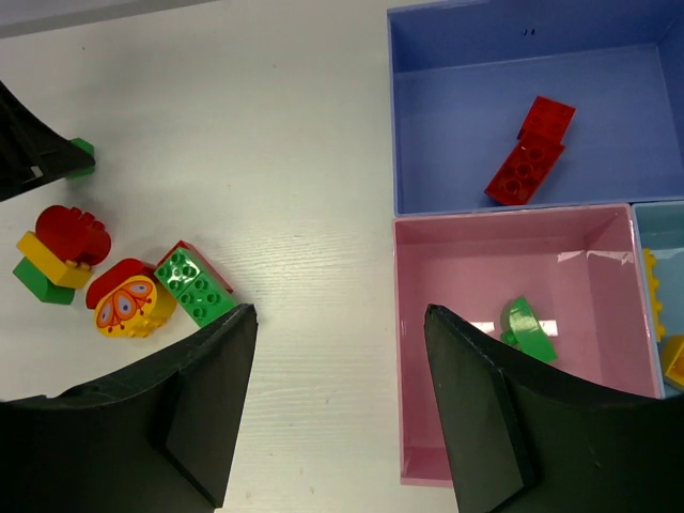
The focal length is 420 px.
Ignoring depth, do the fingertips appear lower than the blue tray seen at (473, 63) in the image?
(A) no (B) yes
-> (B)
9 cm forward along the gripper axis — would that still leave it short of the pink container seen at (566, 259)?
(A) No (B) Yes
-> (B)
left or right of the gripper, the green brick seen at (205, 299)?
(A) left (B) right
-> (A)
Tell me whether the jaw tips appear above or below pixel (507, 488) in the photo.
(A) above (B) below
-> (A)
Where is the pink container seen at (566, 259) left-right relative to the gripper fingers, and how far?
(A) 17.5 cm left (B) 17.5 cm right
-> (B)
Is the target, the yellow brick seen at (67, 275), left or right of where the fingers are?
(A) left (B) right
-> (A)
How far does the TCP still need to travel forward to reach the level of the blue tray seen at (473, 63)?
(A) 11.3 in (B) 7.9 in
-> (A)
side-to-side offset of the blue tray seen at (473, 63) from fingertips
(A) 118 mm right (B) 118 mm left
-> (A)
